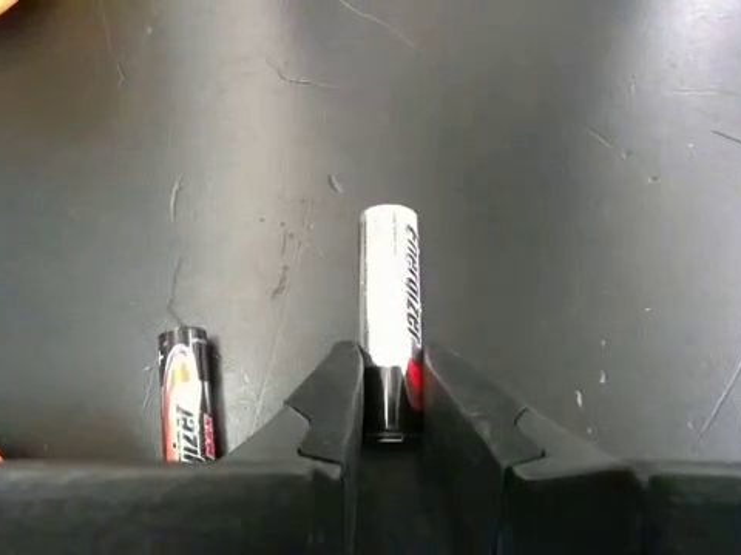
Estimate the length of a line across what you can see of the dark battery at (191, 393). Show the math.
Physical size ≈ 1.1 cm
Endpoints: (161, 395), (216, 392)
Apparent size = √((216 - 161)² + (395 - 392)²) = 55 px
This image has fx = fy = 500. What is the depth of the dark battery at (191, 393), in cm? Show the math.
Depth = focal length × physical size / apparent size = 500 × 1.1 / 55 = 10.0 cm
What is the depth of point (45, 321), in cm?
11.6
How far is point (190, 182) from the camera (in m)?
0.128
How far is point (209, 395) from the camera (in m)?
0.099
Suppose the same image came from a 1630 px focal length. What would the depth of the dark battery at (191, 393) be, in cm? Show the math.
Depth = focal length × physical size / apparent size = 1630 × 1.1 / 55 = 32.6 cm
